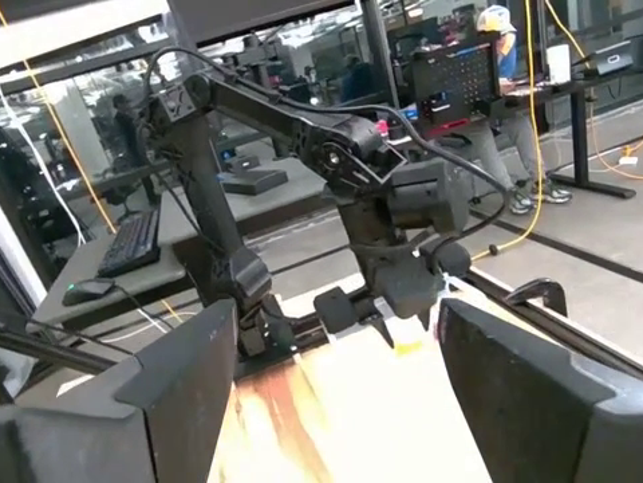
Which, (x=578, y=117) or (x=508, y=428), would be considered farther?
(x=578, y=117)

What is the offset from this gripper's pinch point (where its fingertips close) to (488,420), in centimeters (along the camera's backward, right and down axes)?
(2.5, 2.6, 1.6)

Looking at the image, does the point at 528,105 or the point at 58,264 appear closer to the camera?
the point at 528,105

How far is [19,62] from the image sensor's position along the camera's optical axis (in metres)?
2.891

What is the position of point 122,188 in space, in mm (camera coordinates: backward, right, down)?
(-3387, -1594, -424)

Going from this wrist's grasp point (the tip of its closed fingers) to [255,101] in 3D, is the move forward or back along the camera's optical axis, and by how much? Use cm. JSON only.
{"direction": "forward", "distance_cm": 38.8}

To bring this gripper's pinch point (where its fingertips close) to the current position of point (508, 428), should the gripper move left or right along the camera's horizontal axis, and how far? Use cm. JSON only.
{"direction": "right", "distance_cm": 2.8}

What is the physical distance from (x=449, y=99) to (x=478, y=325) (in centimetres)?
234.5

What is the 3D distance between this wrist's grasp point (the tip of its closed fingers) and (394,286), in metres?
0.391

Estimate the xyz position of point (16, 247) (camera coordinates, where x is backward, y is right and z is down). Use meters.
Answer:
(-2.955, -2.166, 0.042)

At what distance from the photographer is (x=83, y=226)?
3.378m

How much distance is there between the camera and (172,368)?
6.9cm

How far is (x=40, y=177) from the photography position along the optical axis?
10.547 feet

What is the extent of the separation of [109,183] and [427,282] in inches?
134.21

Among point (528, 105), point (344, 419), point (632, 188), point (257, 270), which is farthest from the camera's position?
point (632, 188)

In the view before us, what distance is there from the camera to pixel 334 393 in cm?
56.6

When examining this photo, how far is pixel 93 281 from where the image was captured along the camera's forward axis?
0.956 metres

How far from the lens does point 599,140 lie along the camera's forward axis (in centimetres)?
374.6

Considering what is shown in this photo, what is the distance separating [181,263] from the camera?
0.966m

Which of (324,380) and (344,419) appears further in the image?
(324,380)

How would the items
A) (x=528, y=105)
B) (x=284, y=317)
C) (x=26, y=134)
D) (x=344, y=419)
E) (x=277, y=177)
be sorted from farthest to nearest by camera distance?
(x=26, y=134) > (x=528, y=105) > (x=277, y=177) > (x=284, y=317) > (x=344, y=419)

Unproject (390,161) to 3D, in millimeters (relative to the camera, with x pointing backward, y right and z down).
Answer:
(-462, 72, -84)

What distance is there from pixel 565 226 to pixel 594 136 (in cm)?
176.8

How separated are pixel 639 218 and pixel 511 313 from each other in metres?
2.422

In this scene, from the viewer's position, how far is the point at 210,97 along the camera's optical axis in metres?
0.516

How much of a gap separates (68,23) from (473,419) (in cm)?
364.1

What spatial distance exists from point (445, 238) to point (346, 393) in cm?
24.1
